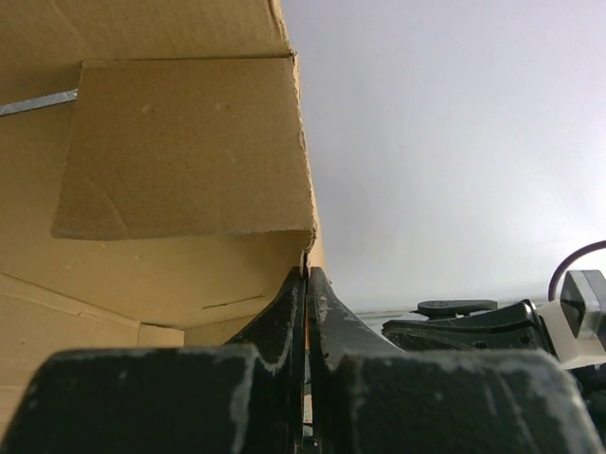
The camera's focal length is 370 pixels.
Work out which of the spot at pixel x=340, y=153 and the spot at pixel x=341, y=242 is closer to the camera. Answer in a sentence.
From the camera's viewpoint, the closer of the spot at pixel x=340, y=153 and the spot at pixel x=341, y=242 is the spot at pixel x=340, y=153.
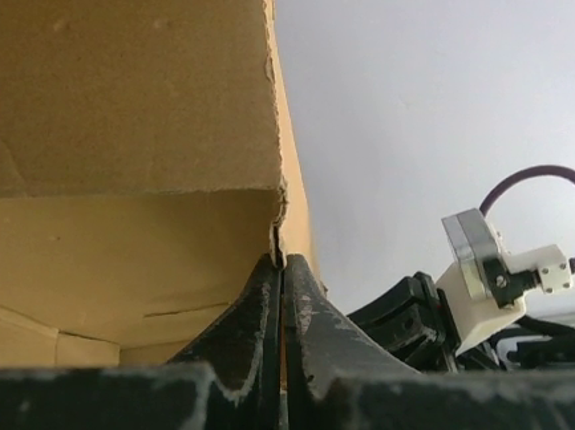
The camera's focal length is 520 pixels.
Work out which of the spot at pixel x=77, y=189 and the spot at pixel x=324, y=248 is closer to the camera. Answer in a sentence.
From the camera's viewpoint, the closer of the spot at pixel x=77, y=189 and the spot at pixel x=324, y=248 is the spot at pixel x=77, y=189.
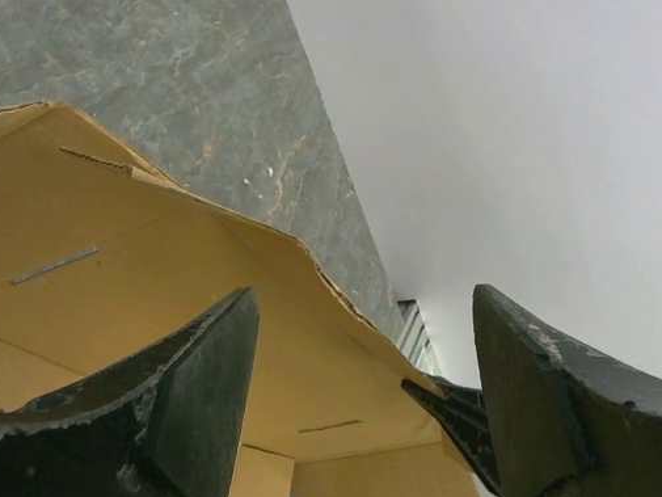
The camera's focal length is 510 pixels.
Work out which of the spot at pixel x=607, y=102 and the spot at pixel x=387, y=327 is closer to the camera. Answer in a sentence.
From the camera's viewpoint, the closer of the spot at pixel x=607, y=102 and the spot at pixel x=387, y=327 is the spot at pixel x=607, y=102.
